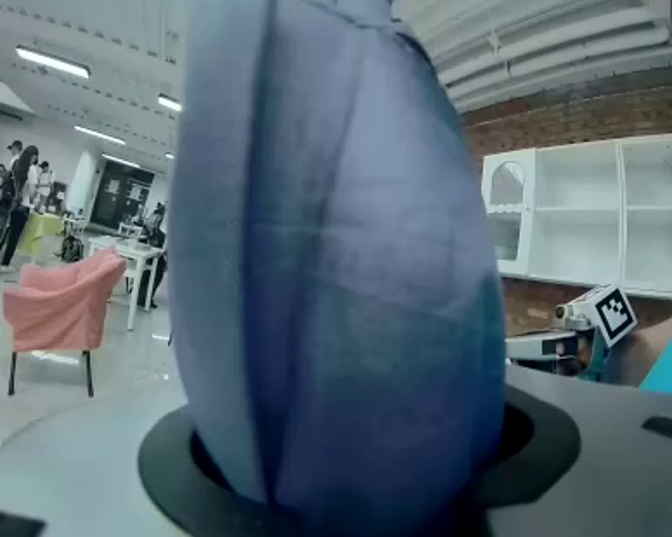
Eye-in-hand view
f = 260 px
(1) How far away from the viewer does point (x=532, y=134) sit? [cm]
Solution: 125.8
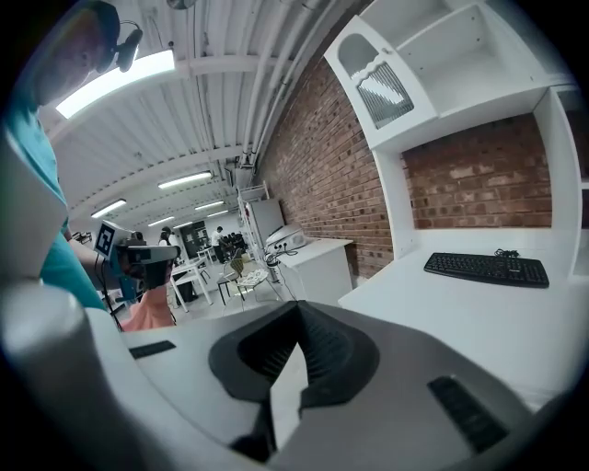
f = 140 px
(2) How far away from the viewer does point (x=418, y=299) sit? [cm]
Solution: 30.1
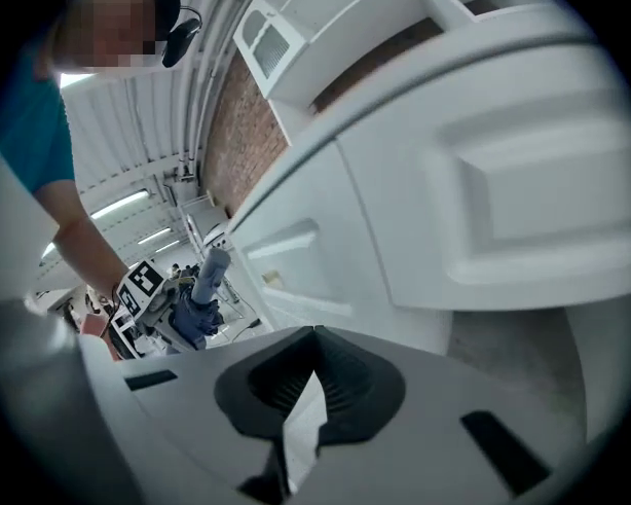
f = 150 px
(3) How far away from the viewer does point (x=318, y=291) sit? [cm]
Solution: 19.6
